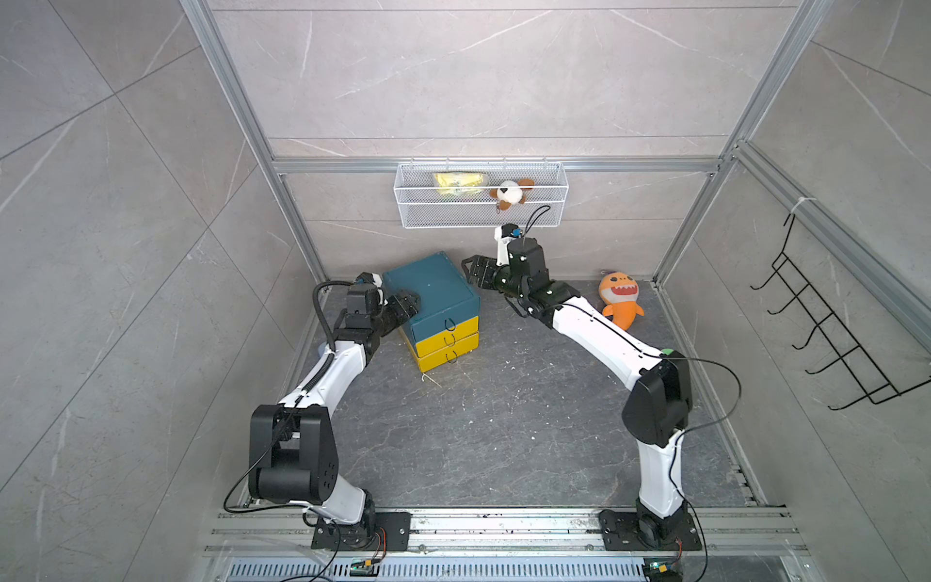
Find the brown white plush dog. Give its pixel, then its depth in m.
(508, 193), 0.873 m
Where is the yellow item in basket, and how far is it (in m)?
(447, 184), 0.855 m
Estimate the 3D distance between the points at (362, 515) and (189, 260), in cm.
59.6
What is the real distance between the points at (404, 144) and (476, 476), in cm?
84.0
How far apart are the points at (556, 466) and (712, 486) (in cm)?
35.5
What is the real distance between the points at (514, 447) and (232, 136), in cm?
100.1
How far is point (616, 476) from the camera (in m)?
0.83
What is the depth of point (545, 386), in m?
0.98
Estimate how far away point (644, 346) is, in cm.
54.7
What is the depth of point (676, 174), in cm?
97.9
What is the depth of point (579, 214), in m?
1.07
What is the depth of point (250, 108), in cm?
83.6
